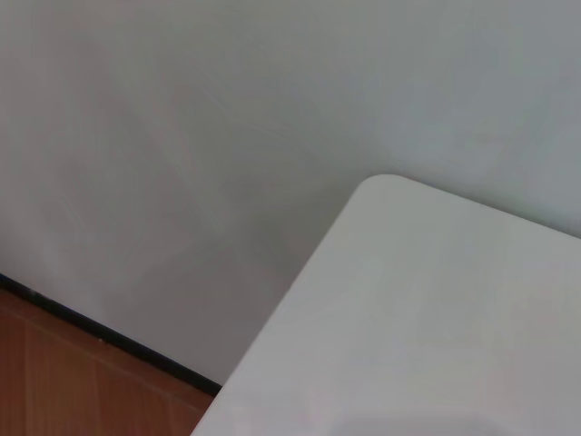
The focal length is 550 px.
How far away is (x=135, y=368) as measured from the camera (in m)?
1.159

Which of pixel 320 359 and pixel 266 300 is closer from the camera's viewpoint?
pixel 320 359

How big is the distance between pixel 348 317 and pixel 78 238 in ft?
2.071

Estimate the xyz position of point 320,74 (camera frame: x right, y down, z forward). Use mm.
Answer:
(29, -114, 434)

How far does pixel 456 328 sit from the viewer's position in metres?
0.363

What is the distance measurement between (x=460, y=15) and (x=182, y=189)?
37.7 cm

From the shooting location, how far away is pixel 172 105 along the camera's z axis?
0.537 m

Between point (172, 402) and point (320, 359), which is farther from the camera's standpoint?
point (172, 402)

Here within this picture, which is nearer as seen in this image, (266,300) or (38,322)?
(266,300)

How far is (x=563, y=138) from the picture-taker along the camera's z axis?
38.3 cm

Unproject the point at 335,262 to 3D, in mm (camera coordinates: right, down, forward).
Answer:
(37, 30, 401)

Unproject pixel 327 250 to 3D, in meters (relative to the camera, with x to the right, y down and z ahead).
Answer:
(0.032, 0.022, 0.408)

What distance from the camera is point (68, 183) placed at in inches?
29.72

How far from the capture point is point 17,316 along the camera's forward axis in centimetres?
124.7

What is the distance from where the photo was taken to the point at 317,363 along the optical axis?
34.7cm

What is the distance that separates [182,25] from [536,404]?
1.244 ft

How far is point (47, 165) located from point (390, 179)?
1.629 feet

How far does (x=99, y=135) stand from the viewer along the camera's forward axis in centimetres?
63.3

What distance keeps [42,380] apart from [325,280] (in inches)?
37.90

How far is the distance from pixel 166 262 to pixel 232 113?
0.349m

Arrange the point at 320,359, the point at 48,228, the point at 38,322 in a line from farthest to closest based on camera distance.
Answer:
1. the point at 38,322
2. the point at 48,228
3. the point at 320,359

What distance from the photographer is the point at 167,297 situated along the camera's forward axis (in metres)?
0.892

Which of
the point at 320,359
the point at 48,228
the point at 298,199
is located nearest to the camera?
the point at 320,359
